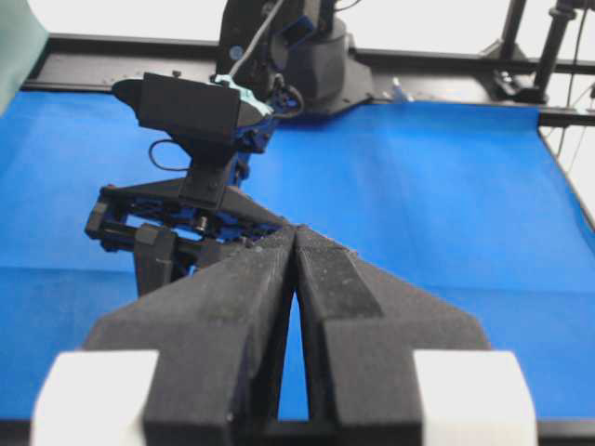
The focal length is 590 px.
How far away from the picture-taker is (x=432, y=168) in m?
0.669

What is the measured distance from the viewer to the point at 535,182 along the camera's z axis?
0.658 m

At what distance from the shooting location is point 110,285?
0.502 m

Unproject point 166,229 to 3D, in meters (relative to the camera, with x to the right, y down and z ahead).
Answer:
(-0.073, 0.006, 0.360)

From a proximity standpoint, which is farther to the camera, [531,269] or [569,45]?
[569,45]

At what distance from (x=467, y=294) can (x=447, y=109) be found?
31.8 centimetres

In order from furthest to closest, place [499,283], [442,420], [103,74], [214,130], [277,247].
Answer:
[103,74] → [499,283] → [214,130] → [277,247] → [442,420]

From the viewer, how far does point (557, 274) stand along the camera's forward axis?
54.4cm

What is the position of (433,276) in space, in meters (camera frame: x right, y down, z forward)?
(0.132, 0.052, 0.534)

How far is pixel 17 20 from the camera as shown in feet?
2.499

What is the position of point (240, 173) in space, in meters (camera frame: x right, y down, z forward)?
(-0.034, -0.034, 0.437)

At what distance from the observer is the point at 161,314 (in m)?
0.064

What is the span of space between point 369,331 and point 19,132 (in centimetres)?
70.4

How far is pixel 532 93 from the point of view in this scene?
2.633 feet

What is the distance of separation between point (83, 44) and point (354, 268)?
861 millimetres

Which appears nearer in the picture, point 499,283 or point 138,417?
point 138,417

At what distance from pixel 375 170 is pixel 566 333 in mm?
264

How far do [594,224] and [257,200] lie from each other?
1.130 feet

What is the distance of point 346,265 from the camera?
0.089m

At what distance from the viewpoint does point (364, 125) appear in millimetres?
734

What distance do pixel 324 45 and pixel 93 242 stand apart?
35.8 centimetres

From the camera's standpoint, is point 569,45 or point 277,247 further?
point 569,45

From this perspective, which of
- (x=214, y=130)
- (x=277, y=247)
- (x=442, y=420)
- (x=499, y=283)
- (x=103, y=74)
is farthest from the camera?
(x=103, y=74)
